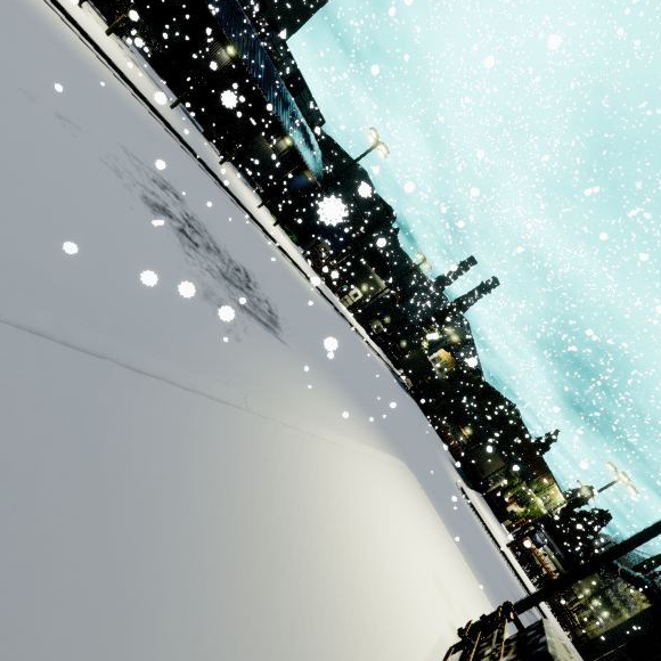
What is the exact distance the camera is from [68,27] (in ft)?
40.6

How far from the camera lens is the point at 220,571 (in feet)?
10.9

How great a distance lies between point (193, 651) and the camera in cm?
270

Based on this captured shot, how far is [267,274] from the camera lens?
15327 mm

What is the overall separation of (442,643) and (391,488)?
12.2 ft

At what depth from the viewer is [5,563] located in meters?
2.10

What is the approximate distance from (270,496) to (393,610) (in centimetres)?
300

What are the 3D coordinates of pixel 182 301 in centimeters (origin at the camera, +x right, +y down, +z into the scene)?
(-273, -55, 679)

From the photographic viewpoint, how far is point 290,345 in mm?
11308

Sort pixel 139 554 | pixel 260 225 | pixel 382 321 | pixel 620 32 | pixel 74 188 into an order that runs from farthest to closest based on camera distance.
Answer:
pixel 382 321 > pixel 260 225 > pixel 620 32 > pixel 74 188 > pixel 139 554

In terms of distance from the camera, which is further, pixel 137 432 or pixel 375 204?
pixel 375 204

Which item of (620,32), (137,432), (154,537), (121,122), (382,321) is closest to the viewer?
(154,537)

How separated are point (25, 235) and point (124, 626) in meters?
4.18

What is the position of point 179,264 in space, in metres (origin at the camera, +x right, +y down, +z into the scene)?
(-3.18, -1.39, 7.71)

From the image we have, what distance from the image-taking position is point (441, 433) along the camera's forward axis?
51.2 m

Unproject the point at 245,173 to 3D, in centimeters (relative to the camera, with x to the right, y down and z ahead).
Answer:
(-848, -1575, 3642)

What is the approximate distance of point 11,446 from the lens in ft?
8.17

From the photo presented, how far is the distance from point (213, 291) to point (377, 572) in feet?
21.4

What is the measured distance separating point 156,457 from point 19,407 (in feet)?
3.97

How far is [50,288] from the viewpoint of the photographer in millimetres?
4089

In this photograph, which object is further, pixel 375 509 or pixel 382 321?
pixel 382 321

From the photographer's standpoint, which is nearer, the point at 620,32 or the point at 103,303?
the point at 103,303

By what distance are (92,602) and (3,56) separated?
364 inches
